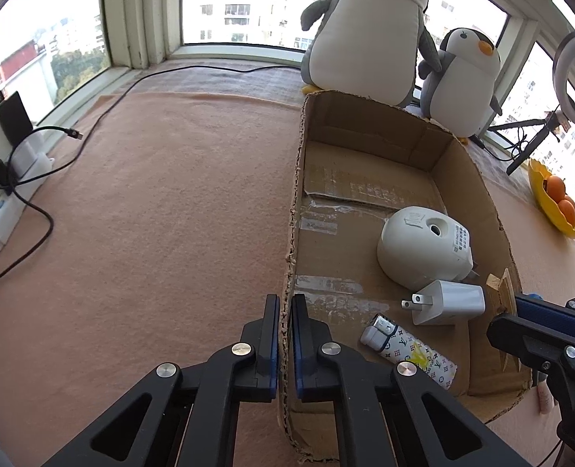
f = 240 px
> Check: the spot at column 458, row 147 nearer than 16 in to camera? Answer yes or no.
yes
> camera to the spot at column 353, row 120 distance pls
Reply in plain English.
From the viewpoint of this photo, the spot at column 353, row 120 is 8.7 in away.
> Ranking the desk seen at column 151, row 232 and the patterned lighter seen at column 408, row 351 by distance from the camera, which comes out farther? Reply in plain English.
Ranking the desk seen at column 151, row 232 and the patterned lighter seen at column 408, row 351 by depth, the farther comes out as the desk.
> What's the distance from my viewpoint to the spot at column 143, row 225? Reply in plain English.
The camera sees the spot at column 143, row 225 at a depth of 6.7 in.
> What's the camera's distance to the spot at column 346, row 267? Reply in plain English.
The camera sees the spot at column 346, row 267 at a depth of 6.6 in.
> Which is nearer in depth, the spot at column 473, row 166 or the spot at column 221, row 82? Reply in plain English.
When the spot at column 473, row 166 and the spot at column 221, row 82 are compared by distance to the camera, the closer is the spot at column 473, row 166.
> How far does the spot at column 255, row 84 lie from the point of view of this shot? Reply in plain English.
The camera depth at the spot at column 255, row 84 is 12.7 in.
